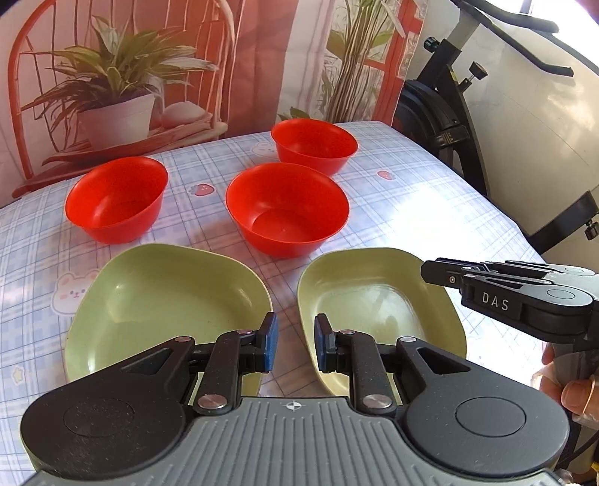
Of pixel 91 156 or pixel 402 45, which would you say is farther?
pixel 402 45

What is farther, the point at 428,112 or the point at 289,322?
the point at 428,112

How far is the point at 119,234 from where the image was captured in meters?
0.22

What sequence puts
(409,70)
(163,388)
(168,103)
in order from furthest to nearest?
1. (409,70)
2. (168,103)
3. (163,388)

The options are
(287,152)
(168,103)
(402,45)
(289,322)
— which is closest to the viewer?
(289,322)

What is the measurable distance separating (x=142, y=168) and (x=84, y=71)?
23.5cm

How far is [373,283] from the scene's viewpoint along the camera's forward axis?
0.822ft

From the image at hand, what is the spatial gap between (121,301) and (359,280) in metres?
0.21

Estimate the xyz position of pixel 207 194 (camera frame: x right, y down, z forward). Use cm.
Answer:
(-9.7, -6.6, 30.8)

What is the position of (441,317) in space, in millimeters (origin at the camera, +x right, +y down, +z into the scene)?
(129, 56, 213)

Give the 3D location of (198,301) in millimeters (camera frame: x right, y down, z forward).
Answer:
(-74, 39, 211)

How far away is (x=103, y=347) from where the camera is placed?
6.55 inches

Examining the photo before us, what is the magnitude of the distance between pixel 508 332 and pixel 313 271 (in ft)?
0.78

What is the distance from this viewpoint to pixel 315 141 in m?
0.37

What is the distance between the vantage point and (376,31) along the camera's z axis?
1.482ft

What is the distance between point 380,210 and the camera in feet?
1.09

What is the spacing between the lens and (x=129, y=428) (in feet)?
0.14

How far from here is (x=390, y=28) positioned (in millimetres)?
456

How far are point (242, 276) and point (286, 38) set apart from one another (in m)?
0.46

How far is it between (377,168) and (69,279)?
1.388ft

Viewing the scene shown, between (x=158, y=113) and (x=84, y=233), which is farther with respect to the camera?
(x=158, y=113)

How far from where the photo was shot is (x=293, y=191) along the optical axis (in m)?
0.29

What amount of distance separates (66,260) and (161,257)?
0.412 feet
